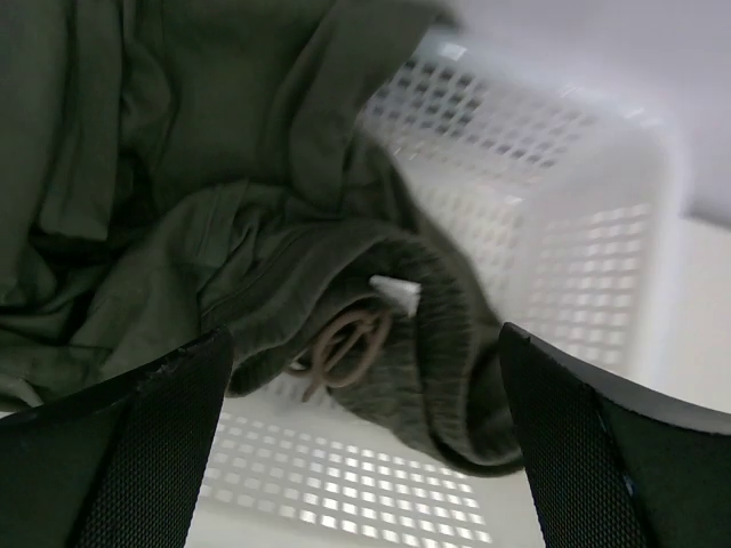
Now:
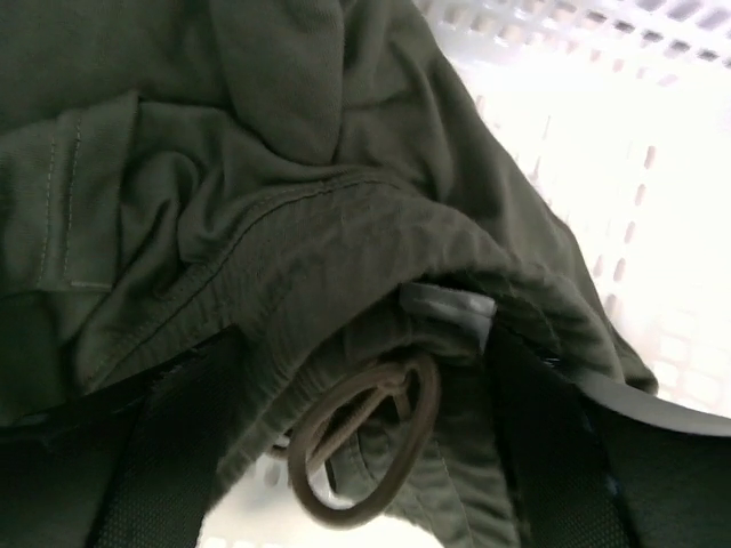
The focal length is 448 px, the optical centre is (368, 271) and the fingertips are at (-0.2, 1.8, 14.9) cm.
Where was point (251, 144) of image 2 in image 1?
[299, 202]
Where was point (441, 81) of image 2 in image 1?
[394, 179]
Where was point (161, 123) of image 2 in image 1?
[257, 192]
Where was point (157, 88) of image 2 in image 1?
[256, 177]
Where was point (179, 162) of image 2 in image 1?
[261, 210]
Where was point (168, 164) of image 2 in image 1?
[256, 211]
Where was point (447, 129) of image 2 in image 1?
[396, 200]
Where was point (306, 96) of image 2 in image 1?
[325, 182]
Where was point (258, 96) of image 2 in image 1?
[304, 181]
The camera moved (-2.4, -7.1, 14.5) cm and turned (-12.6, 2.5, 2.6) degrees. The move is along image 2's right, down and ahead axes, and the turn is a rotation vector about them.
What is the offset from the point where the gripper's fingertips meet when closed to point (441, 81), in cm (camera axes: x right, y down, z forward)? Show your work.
Match in image 1: (394, 179)
Lens distortion: small
Without the rotation = (394, 179) rotated by (12.6, -2.5, -2.6) degrees = (369, 69)
Shift in x = 369 - 441 = -72 px
Pixels from centre = 369 - 368 = 1 px
Depth = (focal length · move right - pixels from centre · move ahead) / shift = (448 · (-2.4) - 1 · 14.5) / (-72) = (-1075.2 - 14.5) / (-72) = -1089.7 / (-72) = 15.1 cm
Right of the camera = (x - centre x) · depth / focal length = (441 - 368) · 15.1 / 448 = 2.5 cm
Down from the camera = (y - centre y) · depth / focal length = (81 - 271) · 15.1 / 448 = -6.4 cm
Offset = (right, down, depth) - fingertips = (2.5, -6.4, 15.1) - (-0.2, 1.8, 14.9) = (2.7, -8.2, 0.2) cm
Between the fingers? no
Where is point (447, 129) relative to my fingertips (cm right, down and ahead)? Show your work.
Match in image 1: (396, 200)
Lens distortion: small
Without the rotation = (396, 200) rotated by (12.6, -2.5, -2.6) degrees = (372, 93)
Shift in x = 372 - 447 = -75 px
Pixels from centre = 372 - 368 = 4 px
Depth = (focal length · move right - pixels from centre · move ahead) / shift = (448 · (-2.4) - 4 · 14.5) / (-75) = (-1075.2 - 58) / (-75) = -1133.2 / (-75) = 15.1 cm
Right of the camera = (x - centre x) · depth / focal length = (447 - 368) · 15.1 / 448 = 2.7 cm
Down from the camera = (y - centre y) · depth / focal length = (129 - 271) · 15.1 / 448 = -4.8 cm
Offset = (right, down, depth) - fingertips = (2.7, -4.8, 15.1) - (-0.2, 1.8, 14.9) = (2.9, -6.6, 0.2) cm
Between the fingers? no
